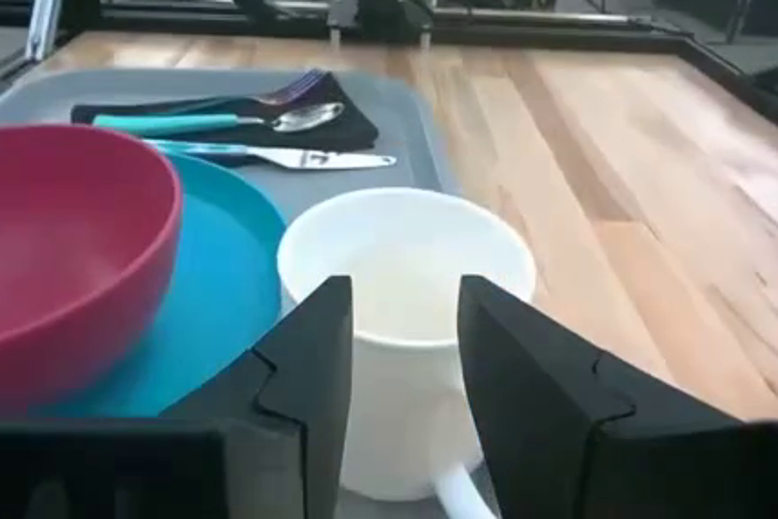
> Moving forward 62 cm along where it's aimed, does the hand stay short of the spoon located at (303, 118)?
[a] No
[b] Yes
a
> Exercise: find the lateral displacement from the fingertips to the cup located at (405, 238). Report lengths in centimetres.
1.2 cm to the right
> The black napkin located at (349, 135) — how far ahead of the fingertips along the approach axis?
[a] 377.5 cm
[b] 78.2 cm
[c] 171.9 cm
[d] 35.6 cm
d
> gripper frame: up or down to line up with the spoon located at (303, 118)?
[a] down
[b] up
a
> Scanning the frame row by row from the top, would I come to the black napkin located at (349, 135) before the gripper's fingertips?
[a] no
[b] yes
b
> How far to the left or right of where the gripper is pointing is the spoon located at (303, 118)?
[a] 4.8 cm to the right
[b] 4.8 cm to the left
b
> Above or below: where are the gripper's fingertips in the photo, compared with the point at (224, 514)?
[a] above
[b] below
a
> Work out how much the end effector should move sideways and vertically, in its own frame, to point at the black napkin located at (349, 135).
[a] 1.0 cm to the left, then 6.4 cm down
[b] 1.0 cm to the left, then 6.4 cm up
a
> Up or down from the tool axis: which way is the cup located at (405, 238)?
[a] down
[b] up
a
